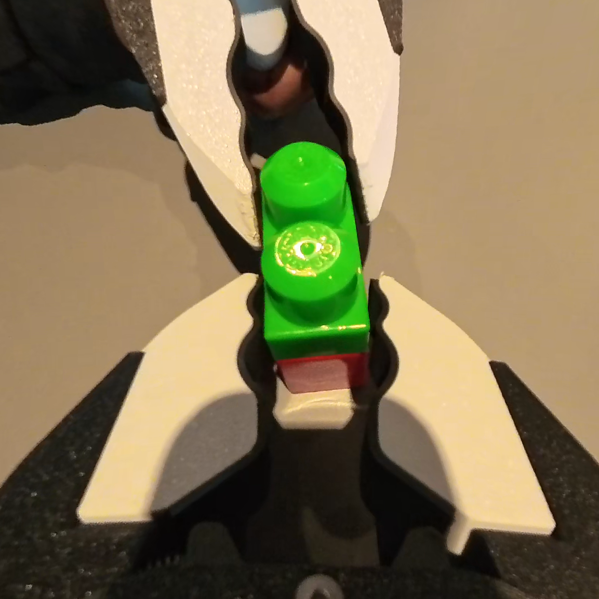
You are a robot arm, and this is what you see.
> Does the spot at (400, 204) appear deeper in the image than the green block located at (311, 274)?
Yes.
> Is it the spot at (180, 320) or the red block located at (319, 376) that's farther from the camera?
The red block located at (319, 376).
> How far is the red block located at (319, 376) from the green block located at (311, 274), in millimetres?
54mm.
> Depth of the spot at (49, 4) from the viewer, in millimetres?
236mm.
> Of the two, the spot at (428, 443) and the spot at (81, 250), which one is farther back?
The spot at (81, 250).
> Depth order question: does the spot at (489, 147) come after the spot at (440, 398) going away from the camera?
Yes.
